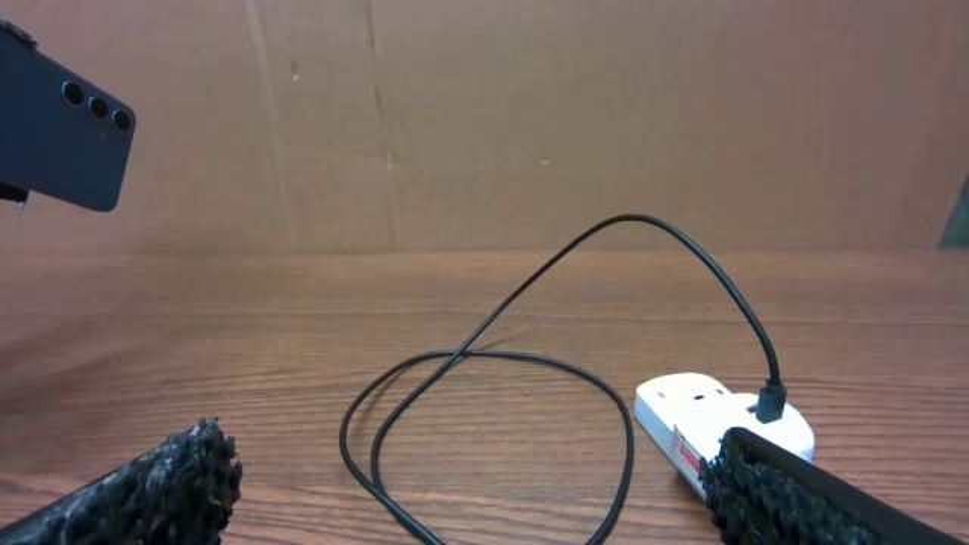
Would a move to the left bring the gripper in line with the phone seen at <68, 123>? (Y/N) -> Y
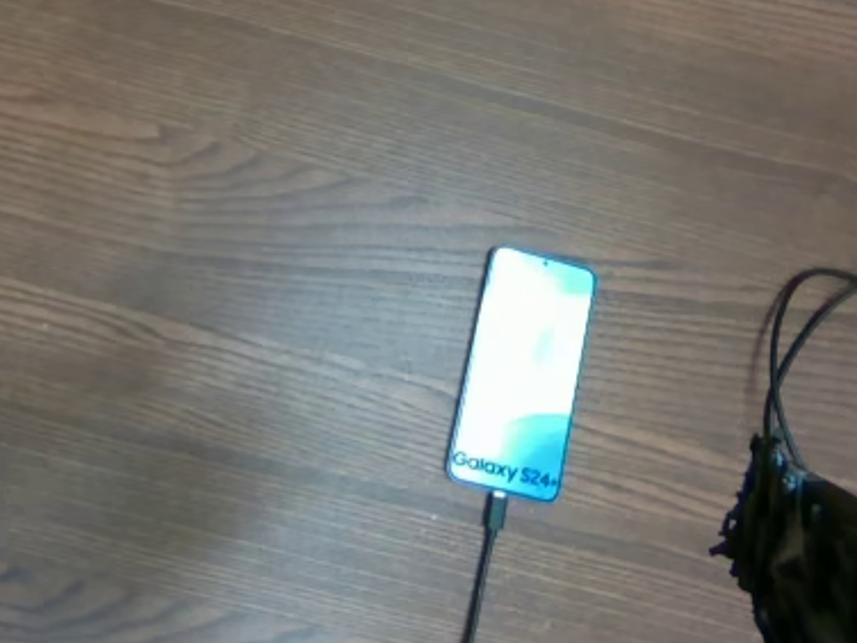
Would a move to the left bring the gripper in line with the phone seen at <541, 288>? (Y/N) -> N
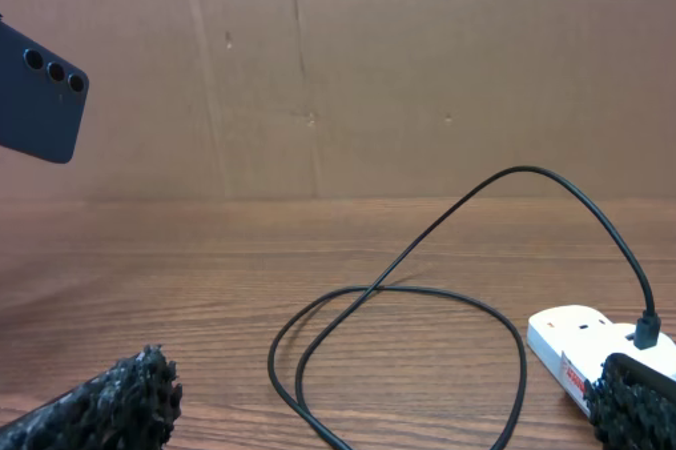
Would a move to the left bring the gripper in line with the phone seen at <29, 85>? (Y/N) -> Y
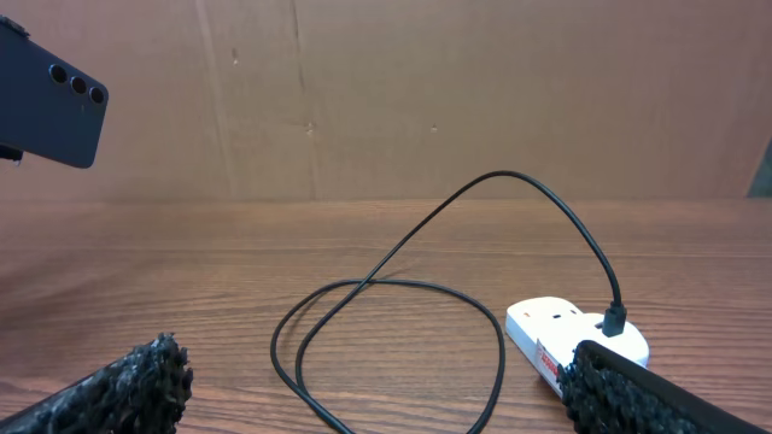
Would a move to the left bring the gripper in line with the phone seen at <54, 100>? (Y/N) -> Y
